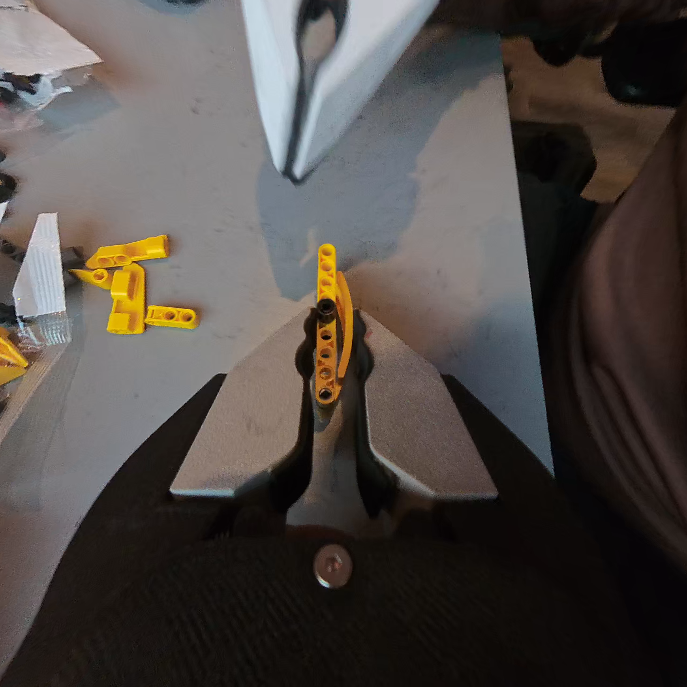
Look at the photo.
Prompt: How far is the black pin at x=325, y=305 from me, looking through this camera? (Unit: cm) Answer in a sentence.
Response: The distance from the camera to the black pin at x=325, y=305 is 13.0cm.

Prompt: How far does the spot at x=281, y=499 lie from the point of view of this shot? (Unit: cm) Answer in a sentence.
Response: Looking through the camera, the spot at x=281, y=499 is about 7.2cm away.

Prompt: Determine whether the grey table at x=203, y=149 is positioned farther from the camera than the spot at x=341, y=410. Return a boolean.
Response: True

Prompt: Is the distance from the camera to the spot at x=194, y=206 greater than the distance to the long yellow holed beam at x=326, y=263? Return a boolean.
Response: True

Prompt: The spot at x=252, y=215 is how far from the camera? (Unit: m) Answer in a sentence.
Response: The depth of the spot at x=252, y=215 is 0.180m.

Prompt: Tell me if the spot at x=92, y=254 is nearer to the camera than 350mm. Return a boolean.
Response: True

